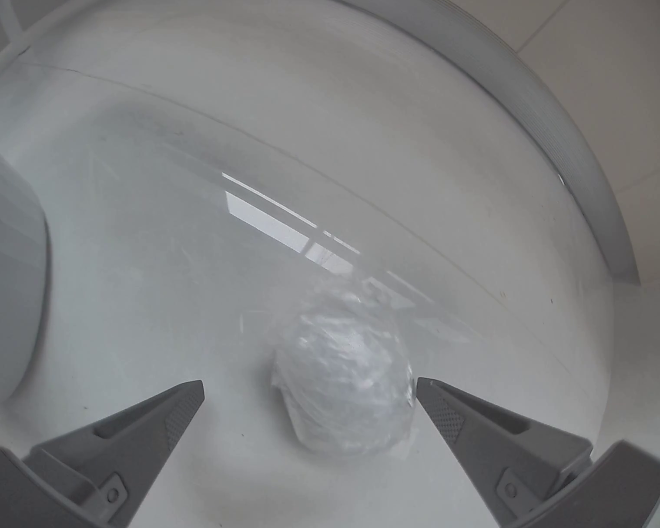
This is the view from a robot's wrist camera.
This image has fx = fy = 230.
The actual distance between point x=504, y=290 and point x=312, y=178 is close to 21.6 cm.
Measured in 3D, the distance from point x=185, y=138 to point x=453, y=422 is 22.4 cm.
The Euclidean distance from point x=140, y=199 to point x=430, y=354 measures 22.9 cm.
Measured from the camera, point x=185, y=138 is 13.4 cm away.
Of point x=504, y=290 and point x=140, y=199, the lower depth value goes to point x=140, y=199.
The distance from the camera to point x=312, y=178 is 15.8 cm.
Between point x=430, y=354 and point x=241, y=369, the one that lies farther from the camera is point x=430, y=354.
